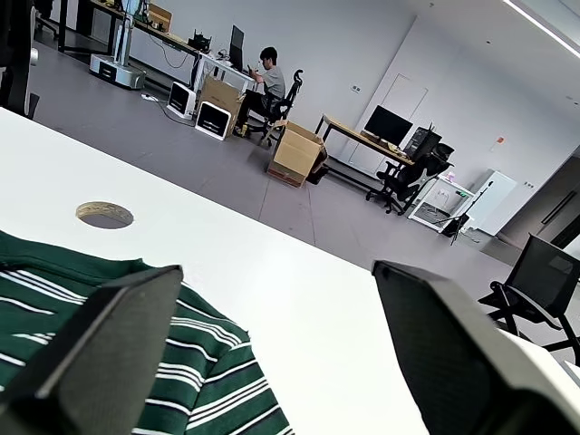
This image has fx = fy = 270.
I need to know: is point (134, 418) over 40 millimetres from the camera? Yes
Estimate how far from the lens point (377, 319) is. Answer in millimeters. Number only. 388
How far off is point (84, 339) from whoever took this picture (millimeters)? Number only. 54
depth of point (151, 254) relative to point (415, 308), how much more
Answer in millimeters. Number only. 226
